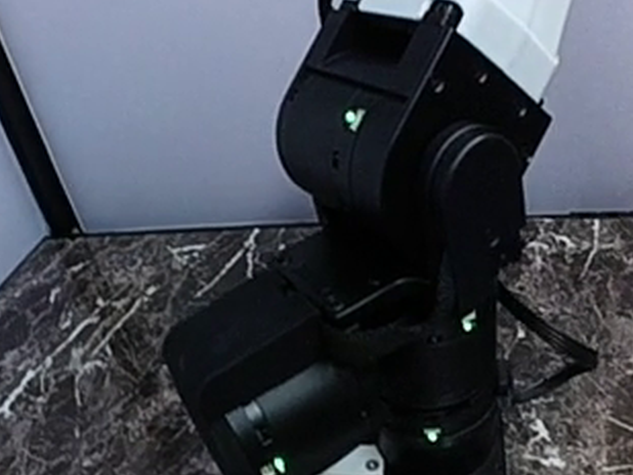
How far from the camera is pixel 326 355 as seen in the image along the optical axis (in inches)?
9.19

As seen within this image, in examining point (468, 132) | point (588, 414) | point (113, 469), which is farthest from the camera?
point (113, 469)

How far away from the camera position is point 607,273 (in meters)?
0.55

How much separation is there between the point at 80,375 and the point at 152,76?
0.36 m

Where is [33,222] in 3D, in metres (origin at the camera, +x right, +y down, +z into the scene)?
(-0.373, -0.023, 0.879)

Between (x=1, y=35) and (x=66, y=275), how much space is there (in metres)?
0.32

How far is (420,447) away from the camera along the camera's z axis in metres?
0.28

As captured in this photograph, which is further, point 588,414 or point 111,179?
point 111,179

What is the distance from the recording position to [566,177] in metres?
0.69

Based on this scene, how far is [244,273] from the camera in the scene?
669 mm

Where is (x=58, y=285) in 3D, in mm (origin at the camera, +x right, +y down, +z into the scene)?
(-283, 52, 736)

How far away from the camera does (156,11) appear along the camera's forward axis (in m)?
0.73

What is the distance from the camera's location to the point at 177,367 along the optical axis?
0.23 metres

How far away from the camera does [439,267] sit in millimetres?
214

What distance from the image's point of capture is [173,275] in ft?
2.31

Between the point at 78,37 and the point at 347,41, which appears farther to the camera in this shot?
the point at 78,37

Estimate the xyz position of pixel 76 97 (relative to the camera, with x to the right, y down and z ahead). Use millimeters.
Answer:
(-291, -176, 820)

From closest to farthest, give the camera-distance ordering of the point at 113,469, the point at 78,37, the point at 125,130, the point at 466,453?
the point at 466,453 < the point at 113,469 < the point at 78,37 < the point at 125,130

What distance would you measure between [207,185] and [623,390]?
1.793 ft

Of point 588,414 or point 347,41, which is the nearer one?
point 347,41

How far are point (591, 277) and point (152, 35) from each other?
0.52 metres

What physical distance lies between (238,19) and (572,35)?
1.095ft
